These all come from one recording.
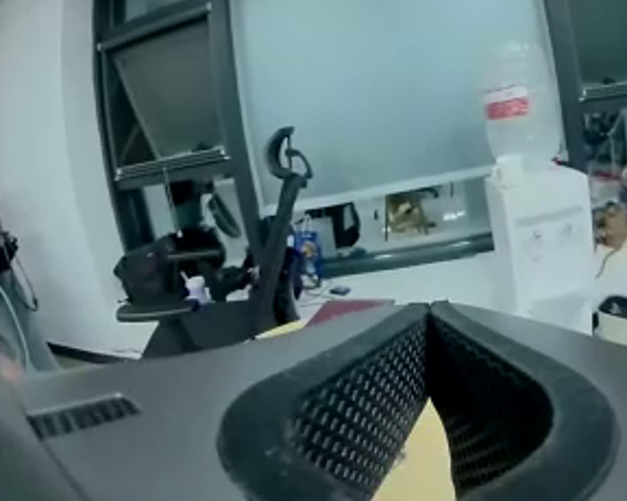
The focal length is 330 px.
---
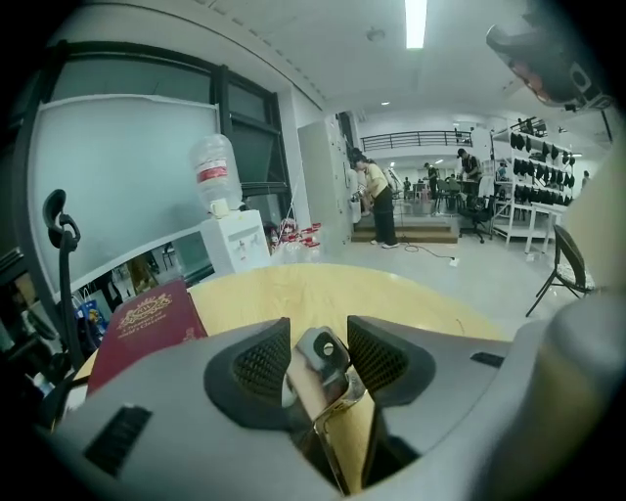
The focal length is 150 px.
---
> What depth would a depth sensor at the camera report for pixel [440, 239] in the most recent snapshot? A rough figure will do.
1.9 m
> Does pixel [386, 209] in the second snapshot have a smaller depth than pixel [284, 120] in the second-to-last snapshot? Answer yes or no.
no
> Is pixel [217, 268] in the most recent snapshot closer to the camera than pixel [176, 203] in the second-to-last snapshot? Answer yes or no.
yes
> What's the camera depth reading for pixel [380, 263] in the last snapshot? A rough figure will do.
1.6 m
